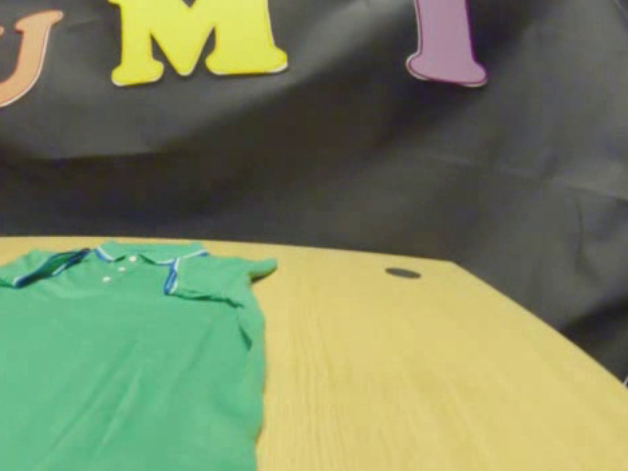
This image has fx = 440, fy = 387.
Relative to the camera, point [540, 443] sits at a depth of 22.9 cm.
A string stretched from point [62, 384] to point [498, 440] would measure 29.7 cm.
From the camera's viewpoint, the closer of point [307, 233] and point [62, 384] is point [62, 384].
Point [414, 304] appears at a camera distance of 49.5 cm.
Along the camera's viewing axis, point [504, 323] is 46.6 cm out.
